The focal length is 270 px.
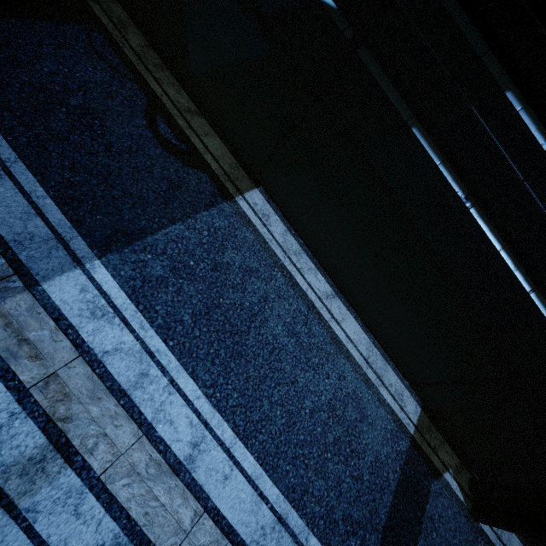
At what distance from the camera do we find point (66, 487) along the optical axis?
2.91 m

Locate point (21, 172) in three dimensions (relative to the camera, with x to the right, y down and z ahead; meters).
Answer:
(-3.46, -1.38, 3.76)

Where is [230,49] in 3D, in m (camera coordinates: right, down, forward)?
(-0.78, -4.13, 5.05)

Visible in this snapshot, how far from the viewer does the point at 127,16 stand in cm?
591

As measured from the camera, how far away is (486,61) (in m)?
3.07

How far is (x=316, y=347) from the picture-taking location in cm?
537

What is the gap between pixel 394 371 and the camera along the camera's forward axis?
20.7 feet

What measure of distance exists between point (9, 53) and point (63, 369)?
4971 mm

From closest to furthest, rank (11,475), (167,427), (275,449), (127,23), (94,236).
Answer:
(11,475) → (167,427) → (94,236) → (275,449) → (127,23)

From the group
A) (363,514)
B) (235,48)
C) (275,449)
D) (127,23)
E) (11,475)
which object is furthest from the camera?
(127,23)

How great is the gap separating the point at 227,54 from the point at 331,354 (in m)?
6.12

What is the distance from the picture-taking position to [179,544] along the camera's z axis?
3.23 metres

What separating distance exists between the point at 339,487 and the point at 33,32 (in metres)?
9.20

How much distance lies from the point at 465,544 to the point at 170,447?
6.50 m

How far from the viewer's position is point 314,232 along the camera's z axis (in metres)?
5.93

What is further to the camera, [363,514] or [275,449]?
[363,514]

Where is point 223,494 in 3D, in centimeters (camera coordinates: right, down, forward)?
(-67, 296, 365)

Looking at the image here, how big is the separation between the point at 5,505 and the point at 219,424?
2232mm

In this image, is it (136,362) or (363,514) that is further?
(363,514)

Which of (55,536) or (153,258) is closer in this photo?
(55,536)

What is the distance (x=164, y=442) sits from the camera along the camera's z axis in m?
3.53

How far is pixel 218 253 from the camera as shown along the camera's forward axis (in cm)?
496

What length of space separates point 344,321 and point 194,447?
12.4 ft
